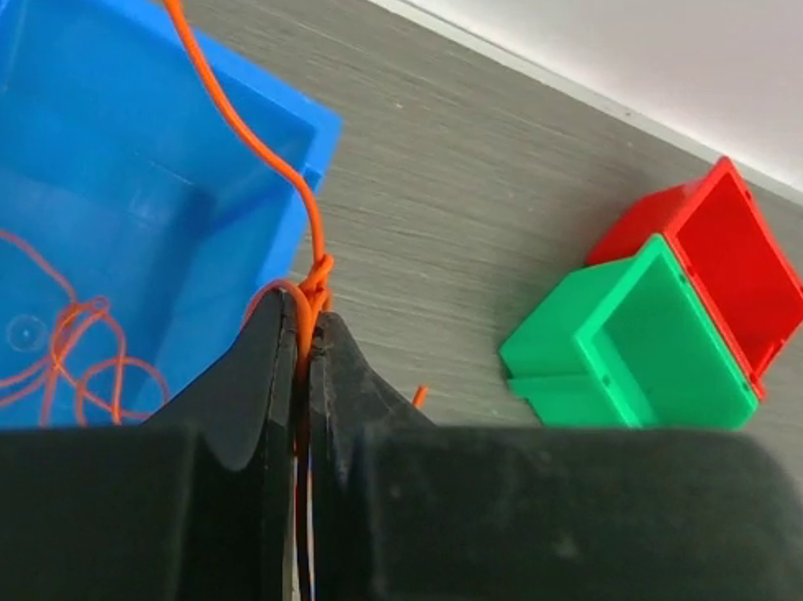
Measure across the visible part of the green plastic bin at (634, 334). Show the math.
Actual span ≈ 13.3 cm
Edges: (541, 416), (710, 318)
Span in pixels = √((710 - 541)² + (416 - 318)²) = 195 px
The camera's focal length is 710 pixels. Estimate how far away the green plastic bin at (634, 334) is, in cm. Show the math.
Depth = focal length · actual span / span in pixels = 710 · 13.3 / 195 = 48.4 cm
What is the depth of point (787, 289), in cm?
54.8
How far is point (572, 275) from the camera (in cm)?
51.9
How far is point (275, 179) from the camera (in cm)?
33.0
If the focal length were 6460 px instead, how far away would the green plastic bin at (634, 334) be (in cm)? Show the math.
Depth = focal length · actual span / span in pixels = 6460 · 13.3 / 195 = 440.6 cm
